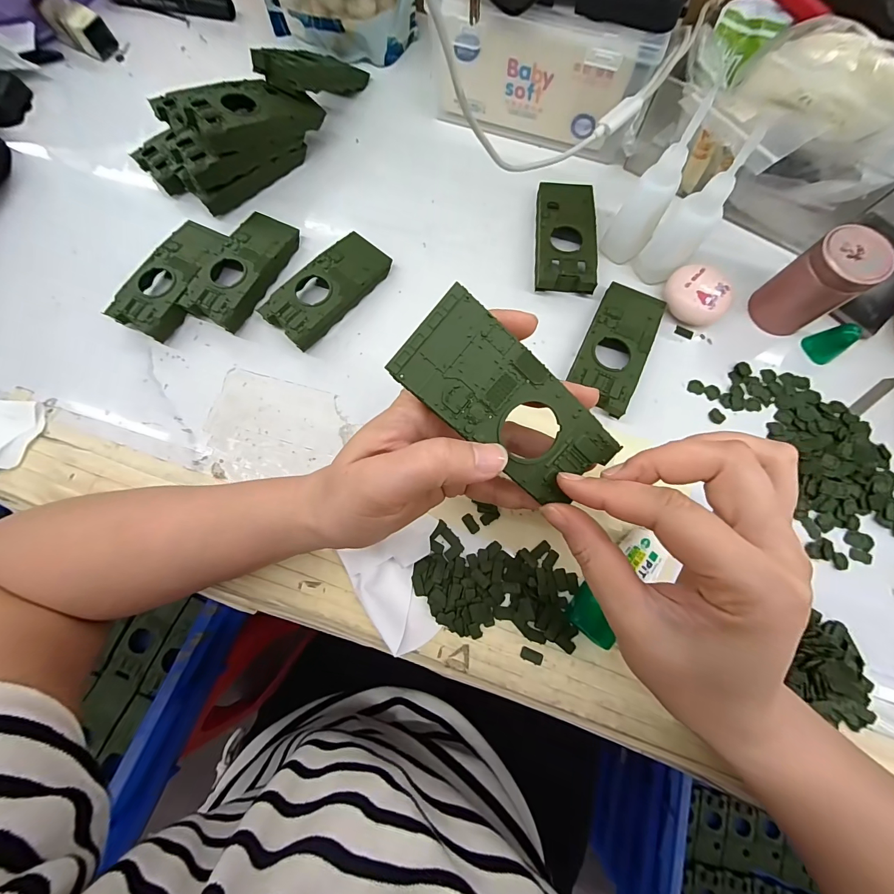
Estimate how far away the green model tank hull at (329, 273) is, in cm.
30.5
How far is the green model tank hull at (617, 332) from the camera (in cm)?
28.8
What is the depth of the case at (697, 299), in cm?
29.6
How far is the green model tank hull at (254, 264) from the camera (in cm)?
31.1
